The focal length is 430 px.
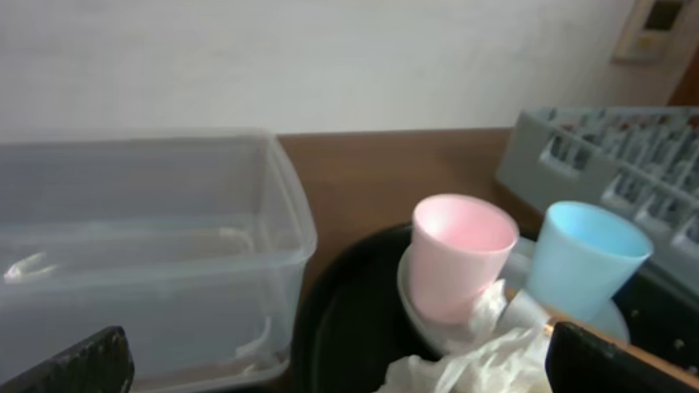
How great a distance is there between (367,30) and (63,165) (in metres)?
0.434

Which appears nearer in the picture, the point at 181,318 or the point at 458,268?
the point at 181,318

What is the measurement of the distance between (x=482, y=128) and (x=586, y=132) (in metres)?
0.194

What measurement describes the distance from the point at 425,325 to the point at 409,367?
60mm

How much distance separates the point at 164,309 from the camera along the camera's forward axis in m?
0.241

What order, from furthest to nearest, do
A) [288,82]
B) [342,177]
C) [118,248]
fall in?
1. [288,82]
2. [342,177]
3. [118,248]

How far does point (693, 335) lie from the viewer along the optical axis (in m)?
0.371

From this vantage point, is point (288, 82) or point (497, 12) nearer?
point (288, 82)

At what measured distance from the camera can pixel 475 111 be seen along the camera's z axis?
2.530ft

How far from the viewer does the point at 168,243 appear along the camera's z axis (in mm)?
395

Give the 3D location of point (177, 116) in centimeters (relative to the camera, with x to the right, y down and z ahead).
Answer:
(-23.6, -11.0, 58.2)

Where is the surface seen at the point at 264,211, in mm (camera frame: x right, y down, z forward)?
(-81, 14, 408)

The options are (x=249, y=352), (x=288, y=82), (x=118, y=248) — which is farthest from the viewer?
(x=288, y=82)

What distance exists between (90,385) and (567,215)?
0.376 m

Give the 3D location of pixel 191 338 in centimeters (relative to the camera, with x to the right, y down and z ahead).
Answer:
(-9.9, 8.9, 26.5)

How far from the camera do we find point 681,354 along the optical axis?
359 millimetres

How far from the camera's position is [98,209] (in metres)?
0.385

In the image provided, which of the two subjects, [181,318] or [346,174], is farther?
[346,174]

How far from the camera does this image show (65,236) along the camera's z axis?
381 mm

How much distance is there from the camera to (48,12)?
1.547 ft

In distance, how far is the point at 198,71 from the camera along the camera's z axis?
1.849 feet

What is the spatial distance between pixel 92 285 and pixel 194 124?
0.419 m

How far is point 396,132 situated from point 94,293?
56.7 cm
